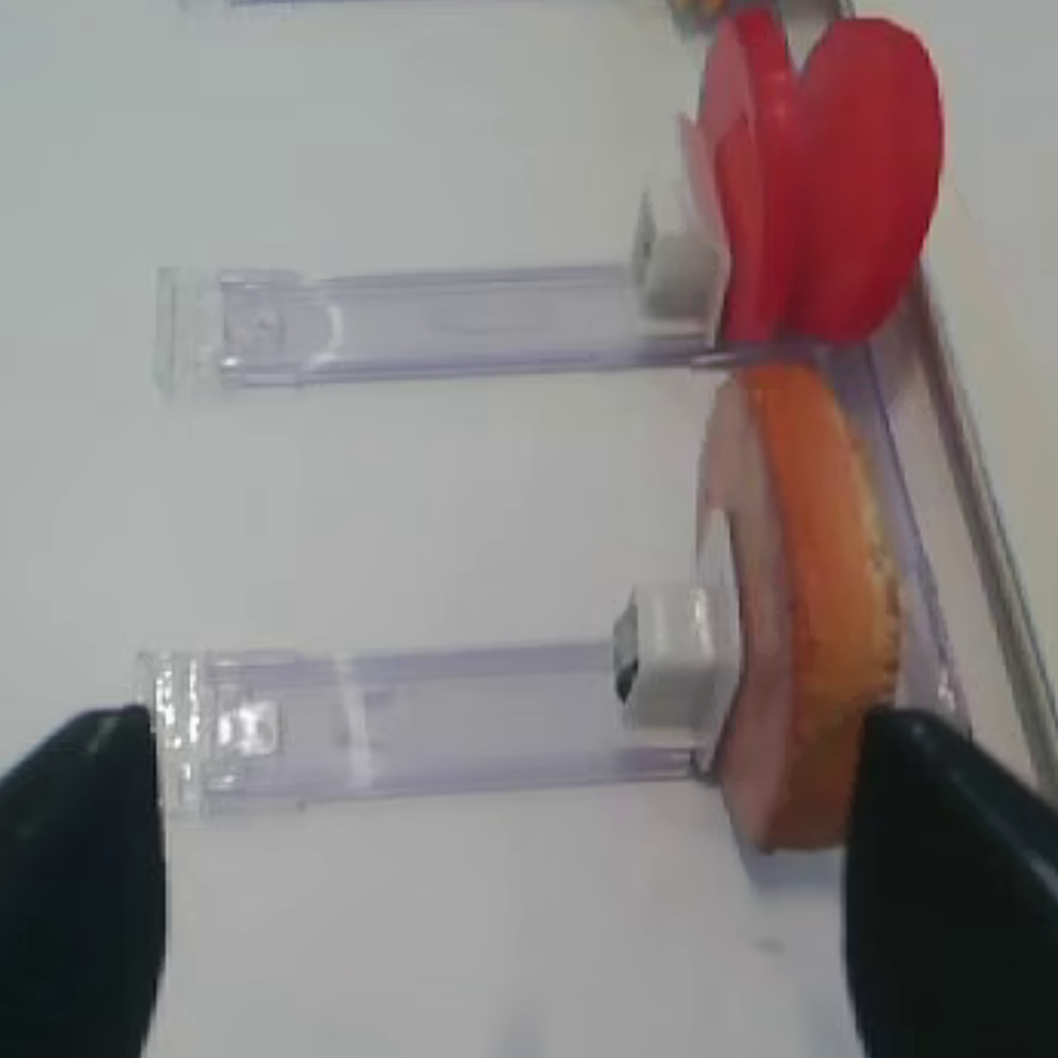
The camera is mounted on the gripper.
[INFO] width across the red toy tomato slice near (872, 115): 3 cm
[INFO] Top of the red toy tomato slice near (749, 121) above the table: 8 cm
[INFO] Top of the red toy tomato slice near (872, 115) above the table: 8 cm
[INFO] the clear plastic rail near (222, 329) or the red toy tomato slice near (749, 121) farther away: the clear plastic rail
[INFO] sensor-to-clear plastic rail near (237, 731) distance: 34 cm
